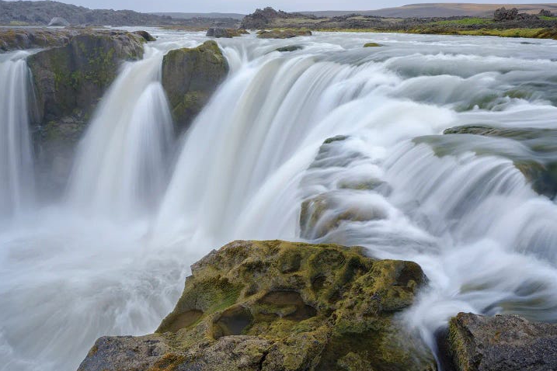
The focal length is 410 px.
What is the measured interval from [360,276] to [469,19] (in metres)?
47.9

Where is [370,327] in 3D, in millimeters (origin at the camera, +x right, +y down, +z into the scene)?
(769, 1185, 3437)

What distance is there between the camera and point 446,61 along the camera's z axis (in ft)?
41.8

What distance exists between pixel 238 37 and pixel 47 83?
15.6 m

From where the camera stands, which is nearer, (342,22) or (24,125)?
(24,125)

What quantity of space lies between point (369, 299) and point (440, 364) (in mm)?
729

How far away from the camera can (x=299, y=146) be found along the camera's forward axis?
32.7 ft

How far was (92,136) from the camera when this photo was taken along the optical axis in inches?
565

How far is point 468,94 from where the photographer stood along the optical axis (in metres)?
9.49

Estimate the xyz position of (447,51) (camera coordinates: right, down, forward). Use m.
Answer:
(6.22, -4.92, 15.18)

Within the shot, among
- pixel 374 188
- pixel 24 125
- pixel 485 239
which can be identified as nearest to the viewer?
pixel 485 239

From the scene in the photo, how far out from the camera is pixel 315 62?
12.7 metres

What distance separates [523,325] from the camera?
2.97m

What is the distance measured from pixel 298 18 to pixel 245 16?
50.3 ft

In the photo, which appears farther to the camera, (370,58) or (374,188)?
(370,58)

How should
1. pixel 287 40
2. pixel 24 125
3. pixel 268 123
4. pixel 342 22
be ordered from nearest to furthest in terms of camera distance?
1. pixel 268 123
2. pixel 24 125
3. pixel 287 40
4. pixel 342 22

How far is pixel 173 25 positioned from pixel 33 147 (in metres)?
55.4

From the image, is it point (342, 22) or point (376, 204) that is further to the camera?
point (342, 22)

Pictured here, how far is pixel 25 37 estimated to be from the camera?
17.6 m

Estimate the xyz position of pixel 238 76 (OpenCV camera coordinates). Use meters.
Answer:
(-1.36, -3.75, 14.17)

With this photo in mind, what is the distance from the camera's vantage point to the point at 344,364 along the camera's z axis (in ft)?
10.2

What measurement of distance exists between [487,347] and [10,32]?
20.7m

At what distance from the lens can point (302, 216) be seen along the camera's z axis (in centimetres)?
581
